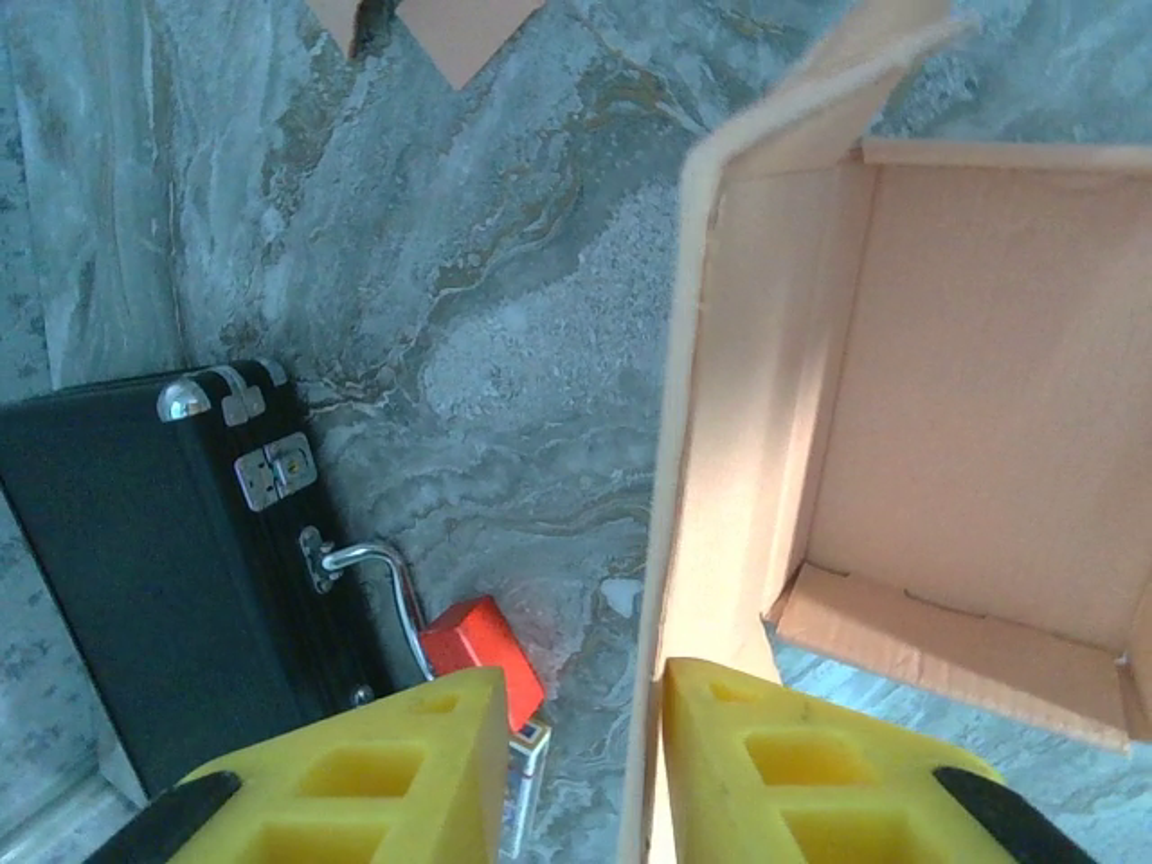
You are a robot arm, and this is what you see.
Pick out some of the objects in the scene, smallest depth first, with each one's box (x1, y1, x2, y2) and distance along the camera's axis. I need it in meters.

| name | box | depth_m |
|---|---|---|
| red block | [419, 596, 545, 731] | 0.328 |
| small rectangular box | [500, 718, 551, 859] | 0.347 |
| black hard case | [0, 362, 392, 796] | 0.352 |

